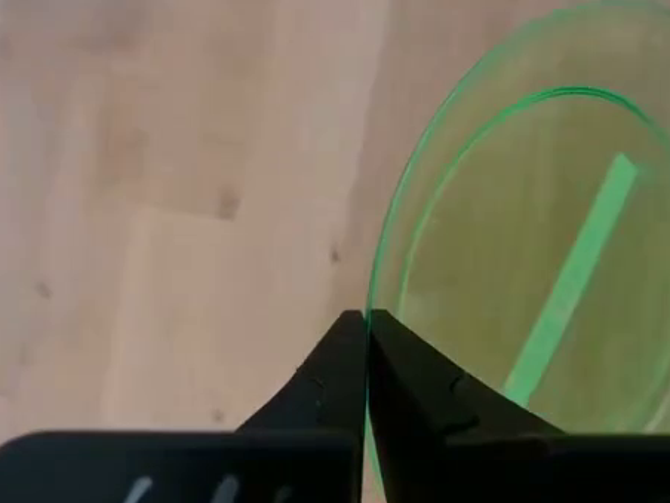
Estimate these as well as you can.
(1) How far from the camera would you say the surface at (661, 106) is?
Solution: 17.3 centimetres
(2) How far is the surface at (443, 325) from me, looking through this camera?
Solution: 18.4 centimetres
(3) Guess how far the surface at (580, 361) is from the lens.
Solution: 17.6 centimetres
(4) i need the depth for the surface at (346, 109)
Solution: 19.2 centimetres
(5) Tell me which of the surface at (522, 267) and the surface at (128, 149) is more distant from the lens.
Solution: the surface at (128, 149)
(6) How far apart are the surface at (443, 325) and the surface at (346, 109) in real space, point to point?
Solution: 9.3 centimetres
(7) how far away is the surface at (138, 407) from the camera in this shot
Solution: 20.5 centimetres
